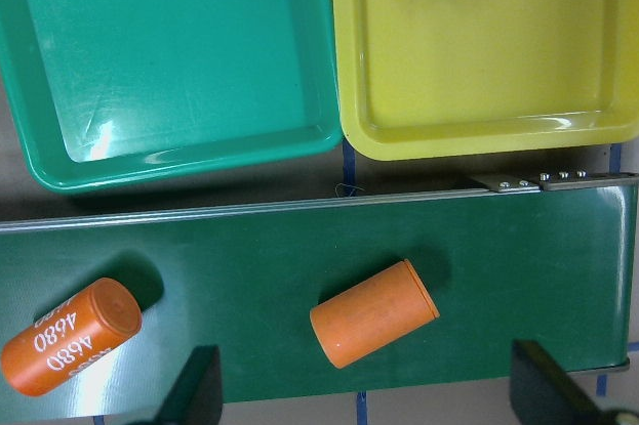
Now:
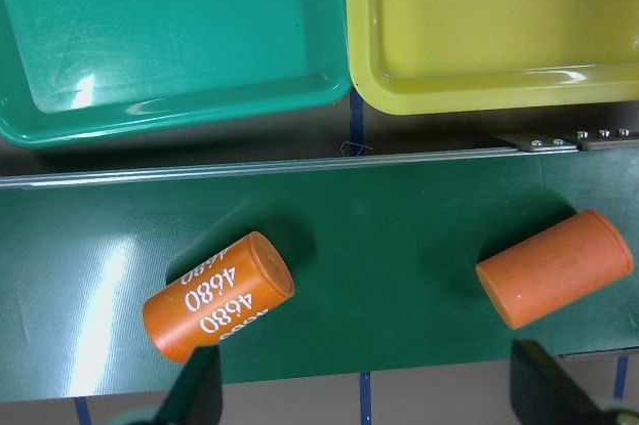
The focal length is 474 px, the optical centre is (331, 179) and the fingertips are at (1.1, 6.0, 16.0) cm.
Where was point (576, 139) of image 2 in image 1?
[539, 181]
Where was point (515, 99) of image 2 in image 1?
[492, 145]
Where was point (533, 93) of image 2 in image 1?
[508, 140]
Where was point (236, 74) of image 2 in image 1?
[242, 126]
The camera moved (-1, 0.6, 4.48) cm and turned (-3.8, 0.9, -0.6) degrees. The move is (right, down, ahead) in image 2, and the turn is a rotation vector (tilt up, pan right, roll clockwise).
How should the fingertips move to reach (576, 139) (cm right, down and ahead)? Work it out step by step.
Same point in image 1: (539, 181)
Lens distortion: small
Without the rotation = (539, 181) rotated by (3.8, -0.9, 0.6) degrees = (531, 152)
Shift in x = 531 - 576 = -45 px
Pixels from centre = 531 - 331 = 200 px
Depth = (focal length * move right - pixels from centre * move ahead) / shift = (474 * (-1) - 200 * 4.48) / (-45) = (-474 - 896) / (-45) = -1370 / (-45) = 30.4 cm
Right of the camera = (x - centre x) * depth / focal length = (576 - 331) * 30.4 / 474 = 15.7 cm
Down from the camera = (y - centre y) * depth / focal length = (139 - 179) * 30.4 / 474 = -2.6 cm
From the fingertips = (right, down, depth) - fingertips = (15.7, -2.6, 30.4) - (1.1, 6.0, 16.0) = (14.6, -8.6, 14.4) cm
Between the fingers? no
